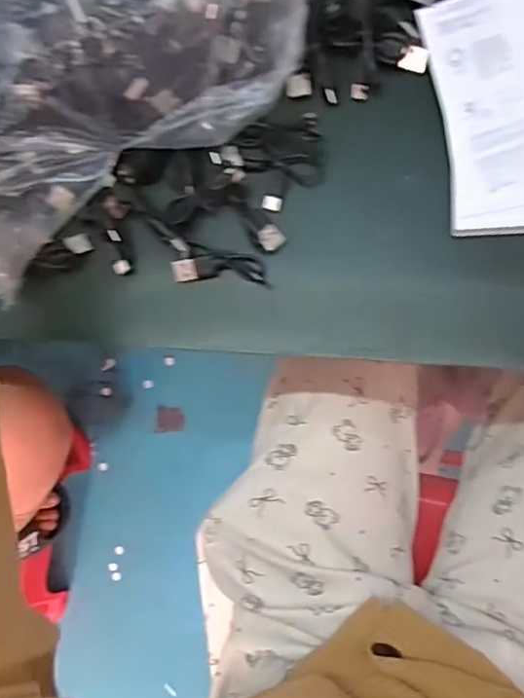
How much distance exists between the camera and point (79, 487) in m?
1.15

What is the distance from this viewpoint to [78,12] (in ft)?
1.02

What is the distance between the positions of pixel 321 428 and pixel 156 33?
0.29 metres

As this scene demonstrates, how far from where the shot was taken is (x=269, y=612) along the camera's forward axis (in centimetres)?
43.5

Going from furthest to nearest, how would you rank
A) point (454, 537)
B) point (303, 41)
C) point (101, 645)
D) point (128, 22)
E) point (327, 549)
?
point (101, 645)
point (454, 537)
point (327, 549)
point (303, 41)
point (128, 22)

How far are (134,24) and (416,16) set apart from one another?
158 mm

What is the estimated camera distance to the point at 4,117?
0.34 m

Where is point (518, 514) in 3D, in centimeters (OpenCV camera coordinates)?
(21.3, 13.8, 47.5)

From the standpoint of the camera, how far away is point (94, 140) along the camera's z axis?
0.36 m

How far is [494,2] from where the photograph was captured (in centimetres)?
34.6

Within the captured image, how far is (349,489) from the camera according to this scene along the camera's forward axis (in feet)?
1.54

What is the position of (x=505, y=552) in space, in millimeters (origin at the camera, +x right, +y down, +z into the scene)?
(200, 168, 469)

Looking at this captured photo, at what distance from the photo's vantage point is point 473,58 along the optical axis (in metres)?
0.34

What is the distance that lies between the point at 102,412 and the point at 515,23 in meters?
1.00

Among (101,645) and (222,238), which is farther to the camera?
(101,645)

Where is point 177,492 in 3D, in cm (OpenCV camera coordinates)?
(-16.5, 28.5, 115.2)

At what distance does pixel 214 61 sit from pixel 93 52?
6.9cm

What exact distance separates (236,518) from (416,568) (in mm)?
187

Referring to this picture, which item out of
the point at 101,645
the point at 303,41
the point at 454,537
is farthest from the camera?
the point at 101,645

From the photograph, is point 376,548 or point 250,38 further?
point 376,548

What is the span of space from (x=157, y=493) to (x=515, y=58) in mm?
989

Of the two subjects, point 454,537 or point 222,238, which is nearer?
point 222,238

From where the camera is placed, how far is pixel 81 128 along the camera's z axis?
0.35m
